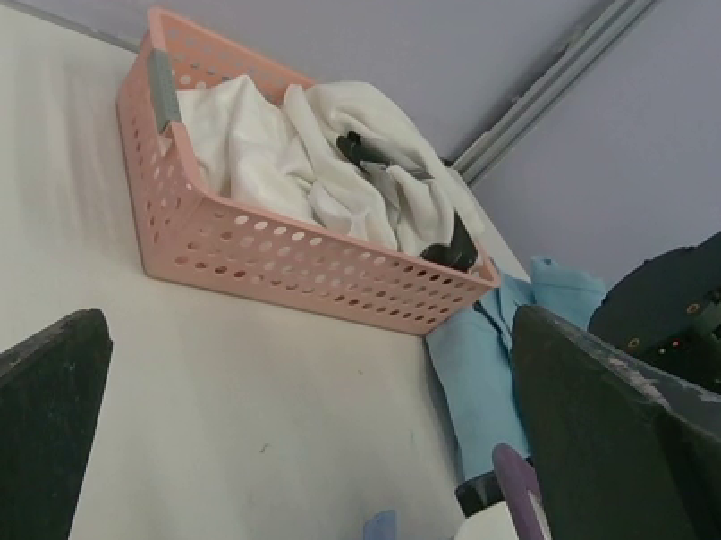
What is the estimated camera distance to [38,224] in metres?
0.402

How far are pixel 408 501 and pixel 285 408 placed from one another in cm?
10.2

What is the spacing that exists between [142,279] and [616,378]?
0.370 meters

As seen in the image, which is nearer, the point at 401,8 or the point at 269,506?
the point at 269,506

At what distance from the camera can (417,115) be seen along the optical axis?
896 mm

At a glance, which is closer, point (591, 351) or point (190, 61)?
point (591, 351)

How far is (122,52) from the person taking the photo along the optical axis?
59.1 cm

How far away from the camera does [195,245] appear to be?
1.396 ft

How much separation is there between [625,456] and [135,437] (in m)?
0.303

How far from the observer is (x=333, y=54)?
756 mm

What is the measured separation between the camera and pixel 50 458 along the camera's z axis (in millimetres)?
115

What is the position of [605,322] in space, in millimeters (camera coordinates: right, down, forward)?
(89, 19, 260)

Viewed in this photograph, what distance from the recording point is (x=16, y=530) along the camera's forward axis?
0.336 ft

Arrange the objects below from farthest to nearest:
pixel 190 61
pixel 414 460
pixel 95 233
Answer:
pixel 190 61 > pixel 414 460 > pixel 95 233

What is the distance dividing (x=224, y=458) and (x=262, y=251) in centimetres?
13.2

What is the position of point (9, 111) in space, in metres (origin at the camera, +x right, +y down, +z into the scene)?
(-0.235, -0.106, 0.448)

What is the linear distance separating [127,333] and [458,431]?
0.831 feet

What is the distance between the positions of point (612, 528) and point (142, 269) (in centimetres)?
37.8

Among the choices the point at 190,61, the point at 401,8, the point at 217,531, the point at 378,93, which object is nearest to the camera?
the point at 217,531

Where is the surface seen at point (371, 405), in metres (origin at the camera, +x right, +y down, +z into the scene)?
(0.007, 0.095, 0.501)

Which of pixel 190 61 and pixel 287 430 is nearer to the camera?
pixel 287 430

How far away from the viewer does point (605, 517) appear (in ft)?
0.346

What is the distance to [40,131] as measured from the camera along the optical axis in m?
0.456
